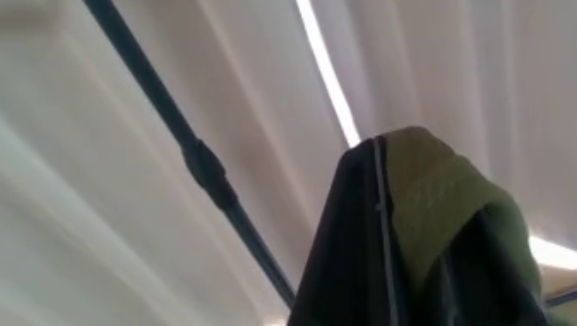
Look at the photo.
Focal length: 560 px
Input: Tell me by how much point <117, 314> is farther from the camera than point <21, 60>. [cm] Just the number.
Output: 45.1
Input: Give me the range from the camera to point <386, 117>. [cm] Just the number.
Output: 84.4
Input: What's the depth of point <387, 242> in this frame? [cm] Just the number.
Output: 8.6
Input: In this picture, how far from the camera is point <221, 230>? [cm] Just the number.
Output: 100.0
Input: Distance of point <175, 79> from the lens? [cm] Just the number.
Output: 73.4
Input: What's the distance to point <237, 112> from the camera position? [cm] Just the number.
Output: 83.3
